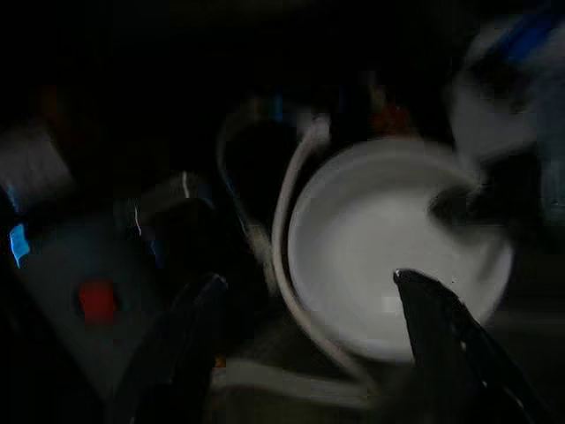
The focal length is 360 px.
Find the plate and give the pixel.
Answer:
(388, 248)

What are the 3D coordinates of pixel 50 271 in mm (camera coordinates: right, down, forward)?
(-242, 61, 366)

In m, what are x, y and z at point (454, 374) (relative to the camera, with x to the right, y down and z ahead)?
(0.036, 0.035, 0.076)

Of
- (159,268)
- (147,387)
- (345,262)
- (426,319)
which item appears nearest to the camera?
(147,387)

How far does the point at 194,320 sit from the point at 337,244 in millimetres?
281

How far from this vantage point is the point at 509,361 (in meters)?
0.07

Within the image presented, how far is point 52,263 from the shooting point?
0.37 m

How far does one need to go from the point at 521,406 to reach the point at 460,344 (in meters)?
0.01

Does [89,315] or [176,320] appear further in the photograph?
[89,315]

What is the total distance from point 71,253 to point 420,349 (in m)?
0.38

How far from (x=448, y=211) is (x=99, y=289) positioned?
0.36 m

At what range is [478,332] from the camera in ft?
0.25

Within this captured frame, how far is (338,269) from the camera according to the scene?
1.145 feet

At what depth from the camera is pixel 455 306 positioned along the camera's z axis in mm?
84

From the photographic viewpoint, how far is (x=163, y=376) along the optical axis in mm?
67

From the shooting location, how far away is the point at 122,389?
2.57 inches

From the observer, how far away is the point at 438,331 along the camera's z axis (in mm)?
85

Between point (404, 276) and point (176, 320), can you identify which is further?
point (404, 276)
